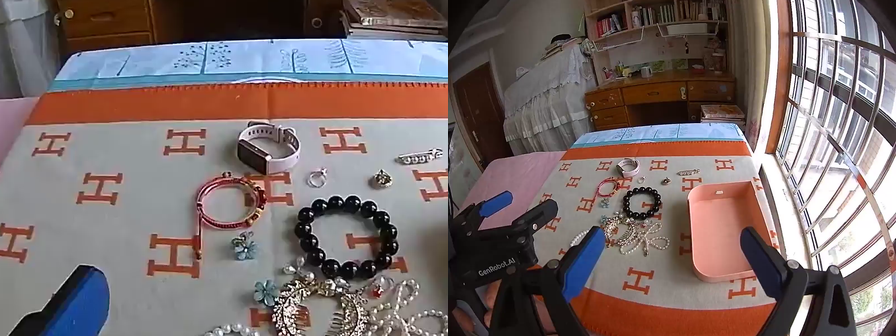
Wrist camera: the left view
- Wider than 0.03 metres? I mean the pale watch at (269,144).
- yes
- i need the depth for the pale watch at (269,144)
- 0.442 metres
- From where this photo was taken, how far away is the pearl bar pin at (419,156)?
- 0.424 metres
